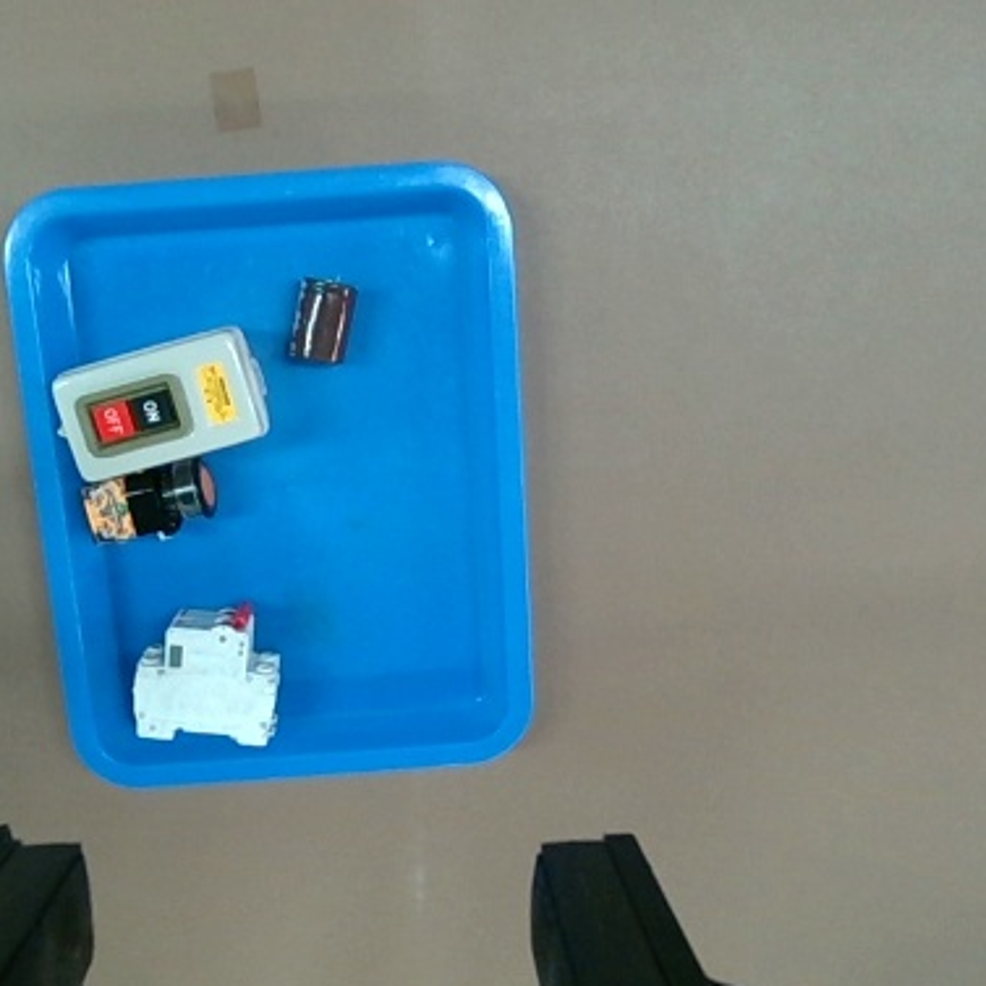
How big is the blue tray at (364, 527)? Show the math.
Physical size ≈ 33.1 cm
Edge pixels: (253, 175), (295, 775)
Size in pixels = sqrt((295 - 253)^2 + (775 - 175)^2) = 601 px
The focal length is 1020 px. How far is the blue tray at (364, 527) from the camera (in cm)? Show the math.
Depth = focal length * physical size / size in pixels = 1020 * 33.1 / 601 = 56.2 cm
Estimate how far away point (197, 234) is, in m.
0.55
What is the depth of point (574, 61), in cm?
53.2
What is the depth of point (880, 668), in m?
0.61
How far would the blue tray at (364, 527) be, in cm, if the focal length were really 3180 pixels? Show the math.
Depth = focal length * physical size / size in pixels = 3180 * 33.1 / 601 = 175.1 cm
